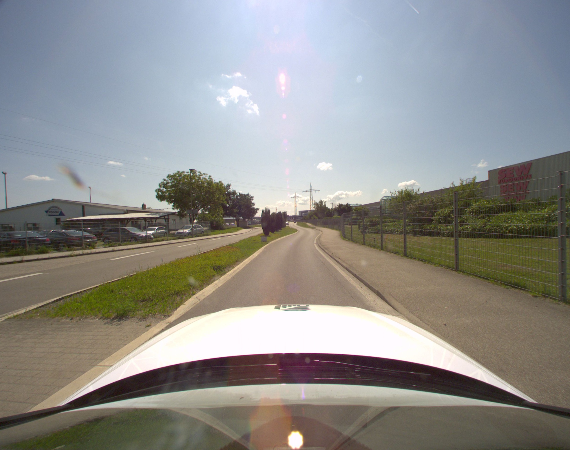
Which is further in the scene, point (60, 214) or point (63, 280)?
point (60, 214)

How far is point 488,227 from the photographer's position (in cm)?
927

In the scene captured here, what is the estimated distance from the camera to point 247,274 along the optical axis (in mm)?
6525

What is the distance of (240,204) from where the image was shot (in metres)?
60.2

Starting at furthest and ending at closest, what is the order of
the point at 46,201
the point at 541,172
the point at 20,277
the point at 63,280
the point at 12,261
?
the point at 541,172 > the point at 46,201 > the point at 12,261 > the point at 20,277 > the point at 63,280

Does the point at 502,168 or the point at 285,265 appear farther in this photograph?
the point at 502,168

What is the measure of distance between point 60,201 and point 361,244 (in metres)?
45.9

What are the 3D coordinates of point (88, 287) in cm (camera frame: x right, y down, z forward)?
(-477, 151, 508)

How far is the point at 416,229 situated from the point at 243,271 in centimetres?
1125

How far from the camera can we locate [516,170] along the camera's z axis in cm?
4520

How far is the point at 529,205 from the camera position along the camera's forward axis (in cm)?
1063

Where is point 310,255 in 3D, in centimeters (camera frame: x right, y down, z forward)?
(100, 148, 995)

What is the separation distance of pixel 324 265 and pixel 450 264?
3658 mm

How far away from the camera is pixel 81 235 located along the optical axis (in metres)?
14.9

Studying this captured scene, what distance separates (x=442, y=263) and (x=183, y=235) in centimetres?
2494

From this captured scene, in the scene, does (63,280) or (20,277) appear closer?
(63,280)

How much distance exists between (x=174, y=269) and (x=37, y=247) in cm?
1333

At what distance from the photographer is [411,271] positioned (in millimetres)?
5664

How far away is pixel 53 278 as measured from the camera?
6.54 meters

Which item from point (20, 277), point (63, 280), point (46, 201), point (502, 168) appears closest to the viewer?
point (63, 280)

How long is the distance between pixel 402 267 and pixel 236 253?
6824mm

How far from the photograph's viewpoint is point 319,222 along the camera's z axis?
58.4m

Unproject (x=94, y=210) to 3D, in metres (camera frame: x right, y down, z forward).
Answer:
(-31.31, -2.12, 34.31)
